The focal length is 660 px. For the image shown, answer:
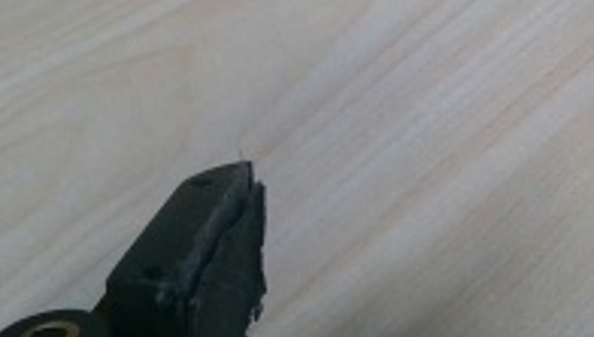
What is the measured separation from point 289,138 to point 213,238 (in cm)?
7.2

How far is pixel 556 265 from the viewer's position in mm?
135

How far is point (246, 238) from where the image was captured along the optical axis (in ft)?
0.305

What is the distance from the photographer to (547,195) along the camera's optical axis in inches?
5.58

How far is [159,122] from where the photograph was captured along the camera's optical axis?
0.502 feet

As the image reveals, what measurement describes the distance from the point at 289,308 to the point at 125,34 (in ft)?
0.254

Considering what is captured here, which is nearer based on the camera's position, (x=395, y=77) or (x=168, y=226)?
(x=168, y=226)

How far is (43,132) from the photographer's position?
15.3 centimetres

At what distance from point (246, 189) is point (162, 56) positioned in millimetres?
76

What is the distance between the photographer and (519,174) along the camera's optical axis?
0.144m

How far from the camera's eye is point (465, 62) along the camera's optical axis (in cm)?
15.6

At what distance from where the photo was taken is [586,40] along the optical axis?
0.518 feet

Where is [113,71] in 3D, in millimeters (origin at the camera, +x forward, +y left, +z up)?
(159, 42, 23)

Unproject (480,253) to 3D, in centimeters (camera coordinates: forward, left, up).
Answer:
(13.7, -3.9, -1.8)

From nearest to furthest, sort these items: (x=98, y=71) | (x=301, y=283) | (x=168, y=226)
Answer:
(x=168, y=226) → (x=301, y=283) → (x=98, y=71)

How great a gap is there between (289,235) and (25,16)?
0.085m

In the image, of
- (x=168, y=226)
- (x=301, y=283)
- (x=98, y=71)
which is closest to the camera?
(x=168, y=226)

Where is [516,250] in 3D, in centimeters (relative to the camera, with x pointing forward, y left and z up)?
(13.7, -4.7, -1.8)

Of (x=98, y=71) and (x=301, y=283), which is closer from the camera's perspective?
(x=301, y=283)

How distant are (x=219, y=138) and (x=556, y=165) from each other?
0.252 ft

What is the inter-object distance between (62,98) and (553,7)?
122 mm

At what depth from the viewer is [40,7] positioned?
16.7 cm
